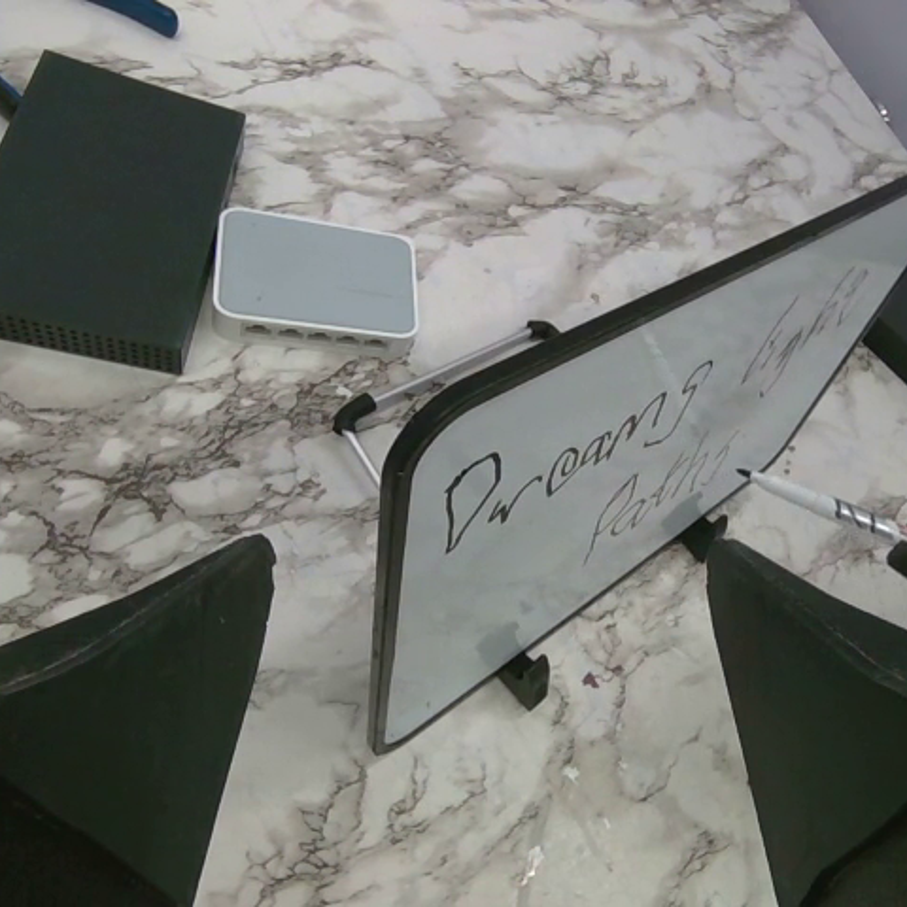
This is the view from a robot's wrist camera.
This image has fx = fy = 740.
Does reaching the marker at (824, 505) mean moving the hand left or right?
right
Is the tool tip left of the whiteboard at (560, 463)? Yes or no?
yes
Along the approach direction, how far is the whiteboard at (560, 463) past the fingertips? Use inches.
2.3
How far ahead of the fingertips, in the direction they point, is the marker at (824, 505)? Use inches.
4.3
